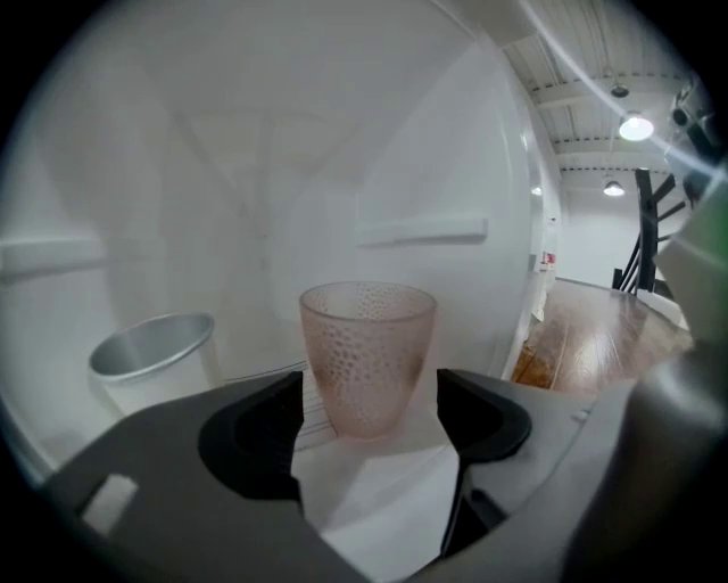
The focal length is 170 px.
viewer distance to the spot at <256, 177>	0.133 meters
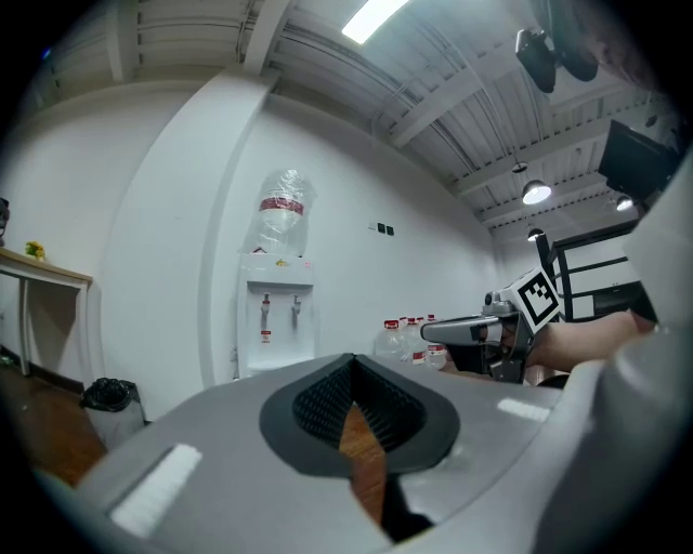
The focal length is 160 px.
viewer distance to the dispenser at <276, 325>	0.556 meters
